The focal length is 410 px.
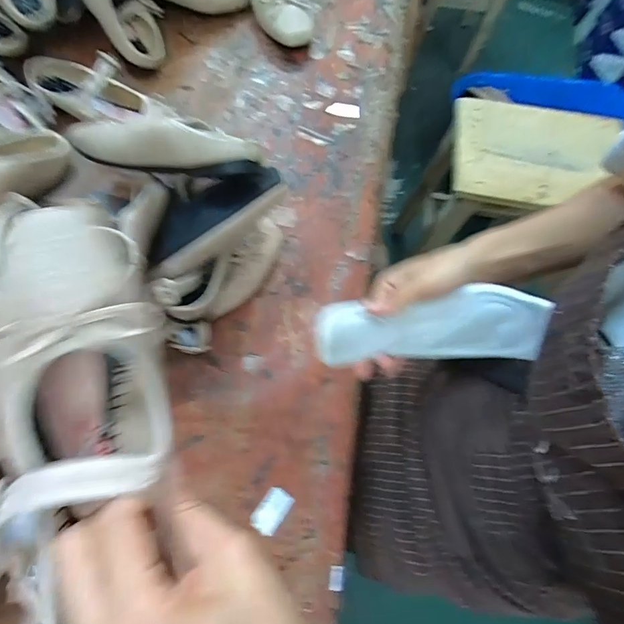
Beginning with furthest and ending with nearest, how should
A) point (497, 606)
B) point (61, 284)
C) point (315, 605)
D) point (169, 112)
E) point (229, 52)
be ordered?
point (229, 52), point (169, 112), point (497, 606), point (315, 605), point (61, 284)

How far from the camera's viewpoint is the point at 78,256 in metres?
0.188

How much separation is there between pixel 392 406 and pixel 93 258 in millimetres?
404

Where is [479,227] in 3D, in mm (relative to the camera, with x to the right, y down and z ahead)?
(434, -230, 1159)

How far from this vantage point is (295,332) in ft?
1.499

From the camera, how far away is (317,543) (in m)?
0.391

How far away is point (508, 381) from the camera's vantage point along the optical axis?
421 millimetres

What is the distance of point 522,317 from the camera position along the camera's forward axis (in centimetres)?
38.6

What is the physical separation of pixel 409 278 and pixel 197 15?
1.739ft

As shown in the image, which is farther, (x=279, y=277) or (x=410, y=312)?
(x=279, y=277)

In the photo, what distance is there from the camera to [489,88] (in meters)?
1.365

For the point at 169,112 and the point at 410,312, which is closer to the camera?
the point at 410,312

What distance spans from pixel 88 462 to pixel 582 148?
1.023 m

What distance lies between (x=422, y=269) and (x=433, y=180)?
2.691 feet

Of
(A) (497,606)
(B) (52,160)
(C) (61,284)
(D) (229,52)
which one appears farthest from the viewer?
(D) (229,52)

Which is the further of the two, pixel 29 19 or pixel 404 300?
pixel 29 19

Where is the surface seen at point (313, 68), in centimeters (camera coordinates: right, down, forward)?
(-0.4, -35.6, 59.3)

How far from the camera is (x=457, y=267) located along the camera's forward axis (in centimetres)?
38.1

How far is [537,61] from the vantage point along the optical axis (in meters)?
1.843

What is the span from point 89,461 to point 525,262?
38.4 centimetres

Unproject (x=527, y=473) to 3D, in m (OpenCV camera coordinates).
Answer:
(0.183, 0.140, 0.386)

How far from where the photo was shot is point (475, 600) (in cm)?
44.9

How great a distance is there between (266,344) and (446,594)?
1.070 feet
